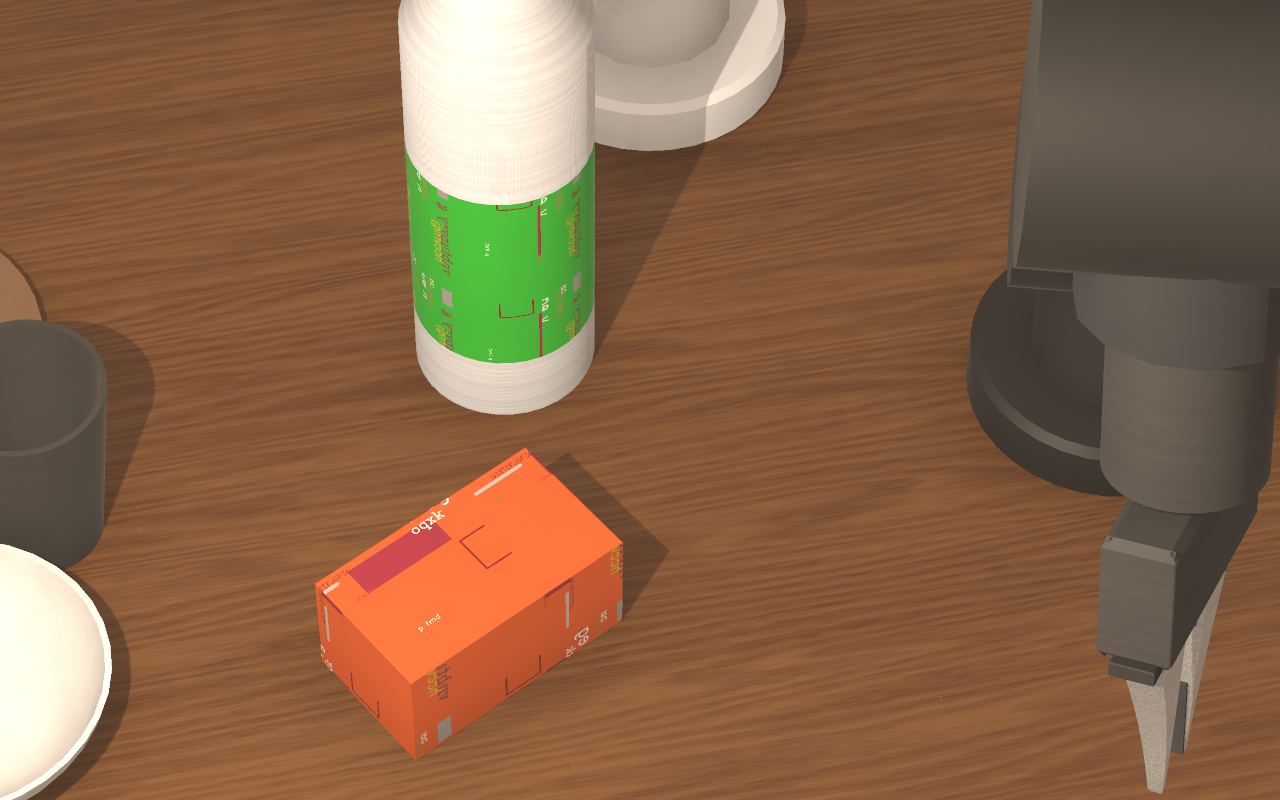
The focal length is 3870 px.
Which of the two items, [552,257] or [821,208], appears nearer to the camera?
[552,257]

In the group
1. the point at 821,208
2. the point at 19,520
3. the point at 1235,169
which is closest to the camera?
the point at 1235,169

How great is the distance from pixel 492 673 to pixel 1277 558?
0.380m

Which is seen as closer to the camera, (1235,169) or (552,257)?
(1235,169)

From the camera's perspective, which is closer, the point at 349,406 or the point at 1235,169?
the point at 1235,169

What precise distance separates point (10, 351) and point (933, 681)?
452mm

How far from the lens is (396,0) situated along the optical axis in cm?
205.3

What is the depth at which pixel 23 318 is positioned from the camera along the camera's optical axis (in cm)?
189.7

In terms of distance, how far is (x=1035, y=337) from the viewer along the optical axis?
6.087 feet

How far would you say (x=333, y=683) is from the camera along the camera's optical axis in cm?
178.5

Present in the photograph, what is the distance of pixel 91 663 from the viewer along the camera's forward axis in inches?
69.16

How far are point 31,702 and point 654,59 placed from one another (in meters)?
0.468

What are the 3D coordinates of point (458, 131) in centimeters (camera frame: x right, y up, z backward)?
(-8.1, 12.0, -172.6)

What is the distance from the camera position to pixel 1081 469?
1838 mm

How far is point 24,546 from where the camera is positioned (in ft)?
5.905

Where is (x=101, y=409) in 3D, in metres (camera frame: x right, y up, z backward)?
(-0.243, -0.004, -1.751)

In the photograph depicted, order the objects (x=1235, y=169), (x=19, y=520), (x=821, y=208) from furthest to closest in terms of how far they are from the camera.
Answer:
(x=821, y=208), (x=19, y=520), (x=1235, y=169)

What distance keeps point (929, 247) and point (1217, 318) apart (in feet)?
2.307

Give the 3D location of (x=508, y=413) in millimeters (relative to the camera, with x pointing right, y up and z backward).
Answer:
(-64, -7, -1882)

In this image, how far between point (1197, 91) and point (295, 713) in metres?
0.702

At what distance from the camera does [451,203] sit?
1768 mm

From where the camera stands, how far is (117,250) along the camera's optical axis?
6.379 feet

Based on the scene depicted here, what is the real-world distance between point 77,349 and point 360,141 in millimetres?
267
